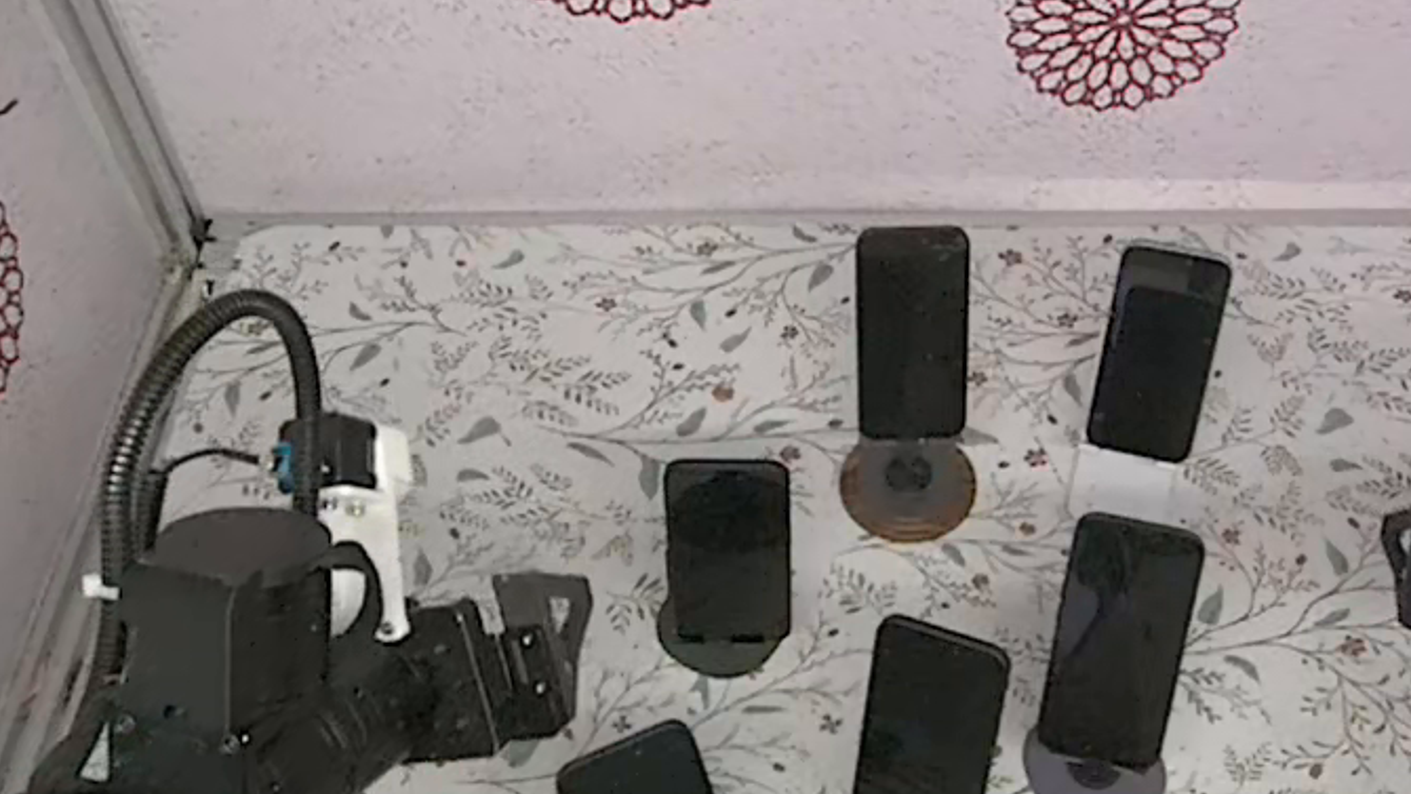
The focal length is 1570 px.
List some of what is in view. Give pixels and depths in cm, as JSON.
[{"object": "back left black phone", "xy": [912, 310], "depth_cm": 99.4}, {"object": "dark left phone stand", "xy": [714, 637], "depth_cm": 96.2}, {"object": "back wooden base stand", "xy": [900, 489], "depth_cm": 107.4}, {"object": "grey round right stand", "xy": [1083, 790], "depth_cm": 93.7}]
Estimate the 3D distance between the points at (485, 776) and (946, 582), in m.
0.314
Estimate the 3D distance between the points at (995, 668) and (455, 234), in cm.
65.0
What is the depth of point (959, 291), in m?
0.983
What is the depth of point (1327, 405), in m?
1.130
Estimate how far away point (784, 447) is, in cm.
110.7
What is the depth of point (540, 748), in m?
0.959
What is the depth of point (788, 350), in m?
1.161
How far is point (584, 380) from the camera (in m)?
1.142
